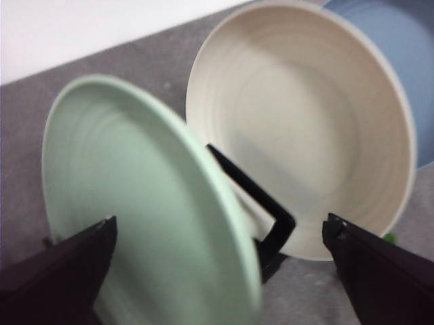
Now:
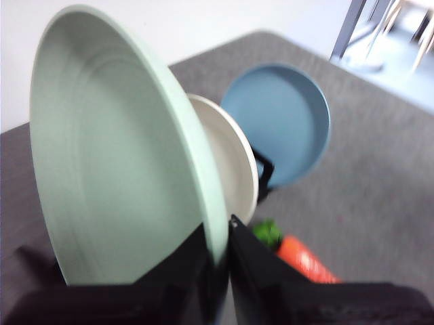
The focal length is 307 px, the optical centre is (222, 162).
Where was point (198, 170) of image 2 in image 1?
moved
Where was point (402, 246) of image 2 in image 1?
out of view
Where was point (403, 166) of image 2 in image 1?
out of view
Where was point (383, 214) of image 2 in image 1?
out of view
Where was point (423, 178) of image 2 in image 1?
out of view
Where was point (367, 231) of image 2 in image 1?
out of view
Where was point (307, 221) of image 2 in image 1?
[419, 225]
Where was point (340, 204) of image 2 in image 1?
out of view
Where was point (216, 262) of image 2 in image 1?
on the gripper
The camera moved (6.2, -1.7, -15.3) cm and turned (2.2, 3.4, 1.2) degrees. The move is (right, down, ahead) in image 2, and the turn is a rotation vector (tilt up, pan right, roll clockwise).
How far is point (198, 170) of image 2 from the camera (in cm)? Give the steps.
In image 1: it moved, so can't triangulate
Estimated depth ≈ 9.7 cm
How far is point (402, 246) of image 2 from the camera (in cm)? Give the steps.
In image 1: out of view, so can't triangulate
Estimated depth ≈ 49.8 cm
